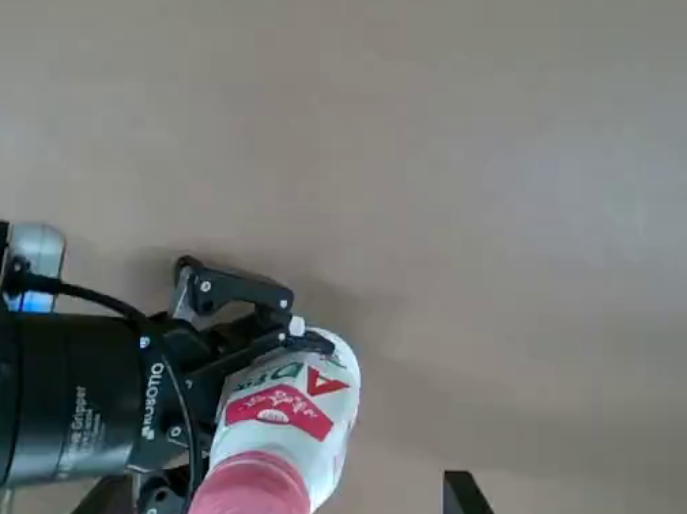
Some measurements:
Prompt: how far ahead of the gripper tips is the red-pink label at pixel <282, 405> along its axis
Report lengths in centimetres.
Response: 7.8

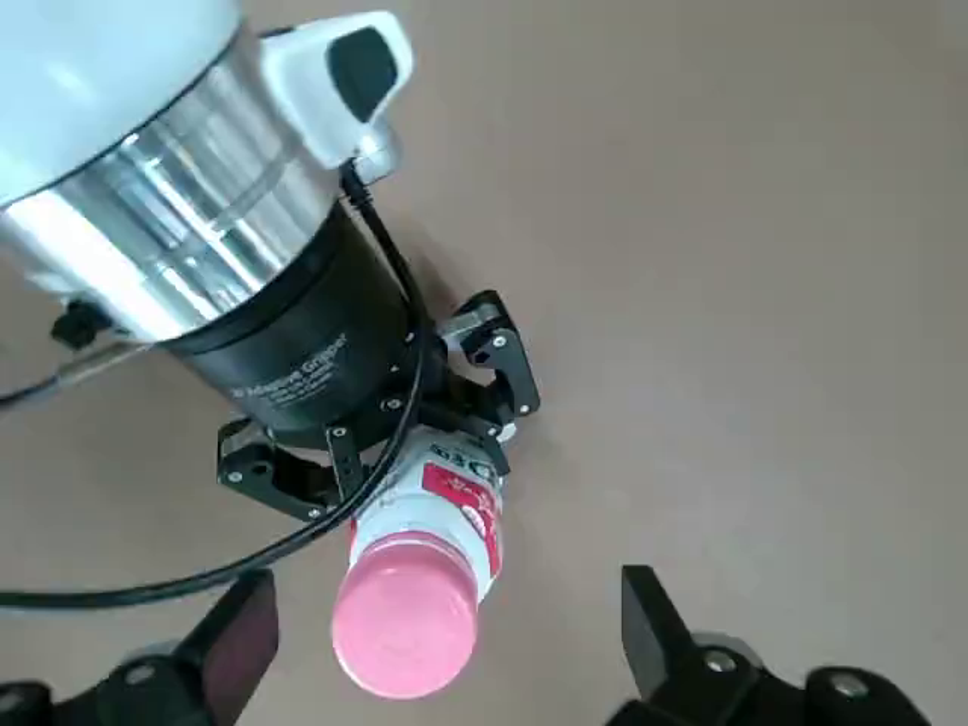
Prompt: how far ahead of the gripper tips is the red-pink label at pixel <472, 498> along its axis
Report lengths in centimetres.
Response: 6.6

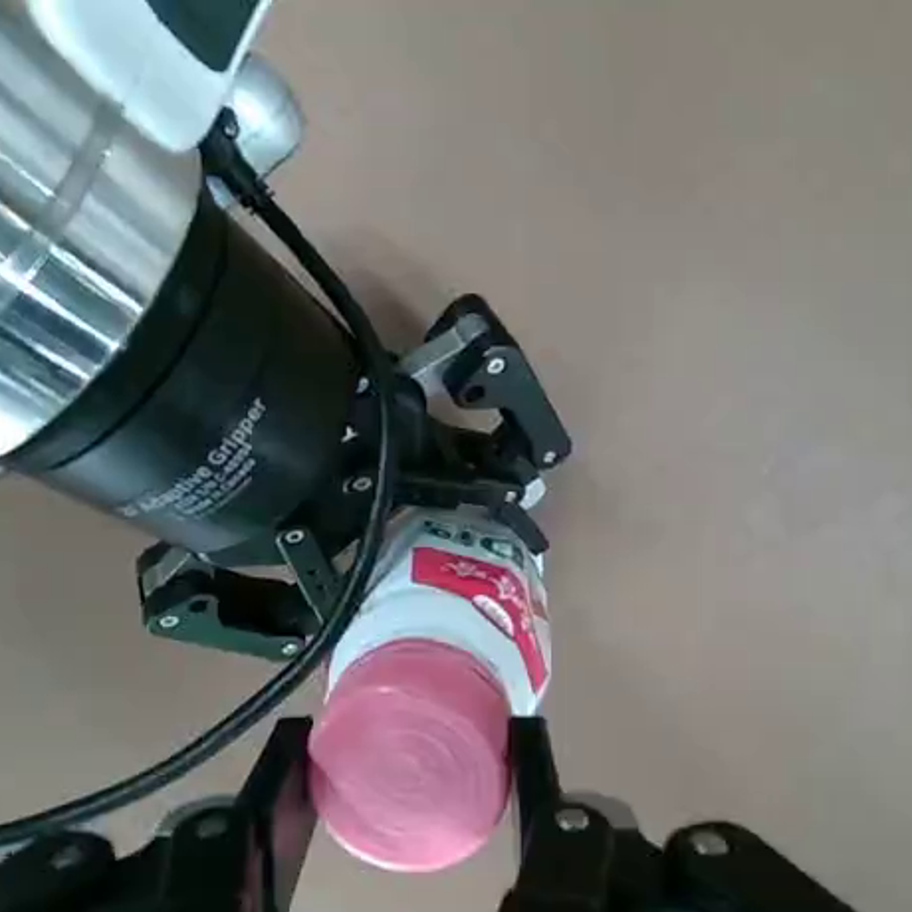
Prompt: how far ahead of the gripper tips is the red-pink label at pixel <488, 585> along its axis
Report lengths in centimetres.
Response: 3.9

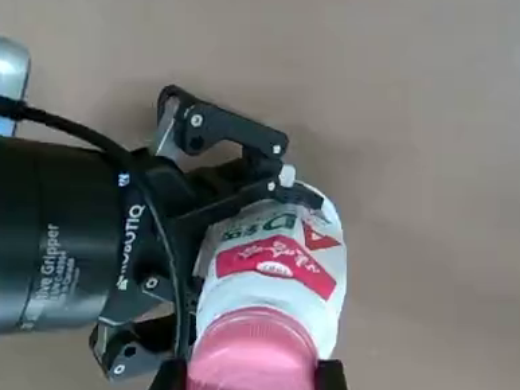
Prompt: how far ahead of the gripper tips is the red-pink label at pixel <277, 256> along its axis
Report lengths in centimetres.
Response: 4.2

